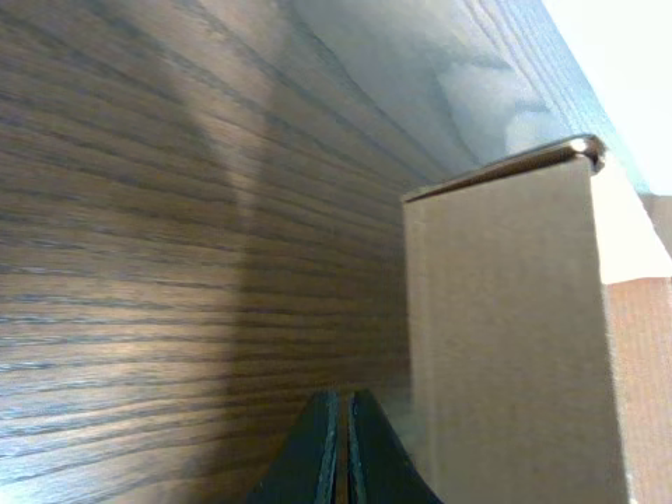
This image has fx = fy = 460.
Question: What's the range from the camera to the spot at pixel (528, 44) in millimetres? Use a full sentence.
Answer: From the viewpoint of this photo, the spot at pixel (528, 44) is 314 mm away.

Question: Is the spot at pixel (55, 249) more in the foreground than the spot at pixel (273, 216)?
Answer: Yes

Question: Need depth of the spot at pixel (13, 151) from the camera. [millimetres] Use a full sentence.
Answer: The scene depth at the spot at pixel (13, 151) is 99 mm.

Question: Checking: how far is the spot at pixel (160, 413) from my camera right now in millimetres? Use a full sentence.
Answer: From where the picture was taken, the spot at pixel (160, 413) is about 133 mm away.

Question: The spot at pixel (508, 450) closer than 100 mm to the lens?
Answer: Yes

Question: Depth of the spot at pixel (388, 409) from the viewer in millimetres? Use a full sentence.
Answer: The scene depth at the spot at pixel (388, 409) is 229 mm.

